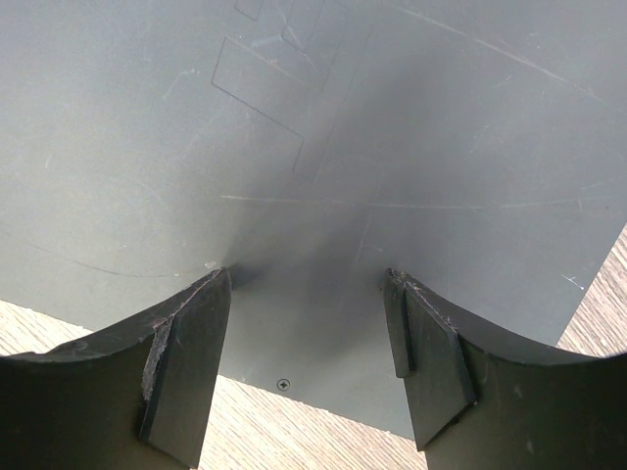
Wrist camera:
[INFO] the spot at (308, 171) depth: 14.4 centimeters
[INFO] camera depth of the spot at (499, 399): 6.3 centimeters
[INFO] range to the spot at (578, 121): 14.0 centimeters
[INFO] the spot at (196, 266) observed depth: 15.2 centimeters
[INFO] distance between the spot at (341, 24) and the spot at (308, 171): 5.2 centimeters
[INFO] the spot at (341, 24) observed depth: 13.3 centimeters
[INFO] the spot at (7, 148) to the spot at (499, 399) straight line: 17.6 centimeters
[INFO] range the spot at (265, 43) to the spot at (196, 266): 8.7 centimeters
